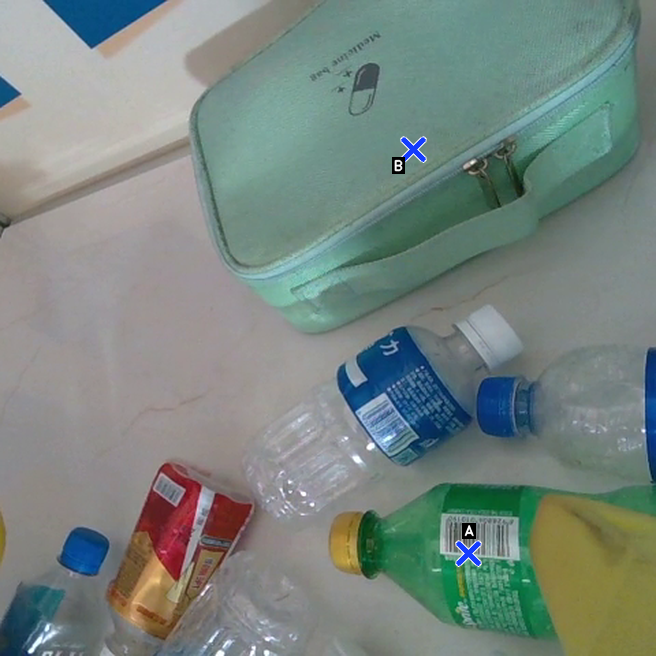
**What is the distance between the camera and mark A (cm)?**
About 21.7 cm.

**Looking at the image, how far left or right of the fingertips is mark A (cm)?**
Right: 8.3 cm.

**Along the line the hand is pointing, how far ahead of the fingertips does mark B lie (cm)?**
About 23.3 cm.

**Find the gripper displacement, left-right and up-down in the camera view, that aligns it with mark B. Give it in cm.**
Right: 7.9 cm, up: 2.8 cm.

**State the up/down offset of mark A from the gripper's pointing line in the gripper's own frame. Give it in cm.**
Down: 10.7 cm.

